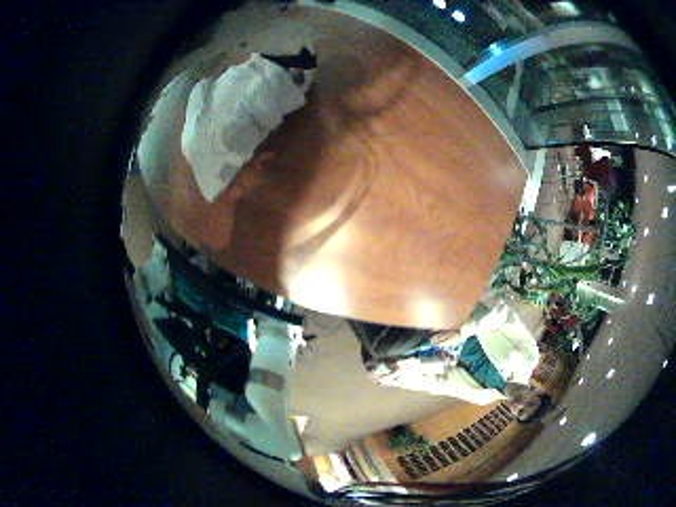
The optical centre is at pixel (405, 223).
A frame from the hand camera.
the depth at point (457,320)?
44.6 centimetres
Looking at this photo, what's the depth of point (472,174)?
37.1 centimetres
Tell me the distance from the viewpoint to point (366,157).
26.6 centimetres
depth of point (436,161)
32.4 centimetres
Which is the far one, point (398,351) or point (457,138)?
Point (398,351)
